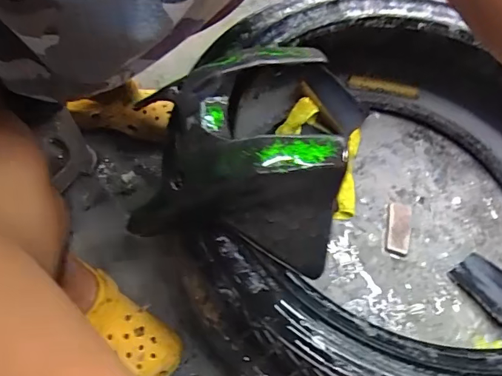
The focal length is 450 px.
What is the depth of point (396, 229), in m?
0.774
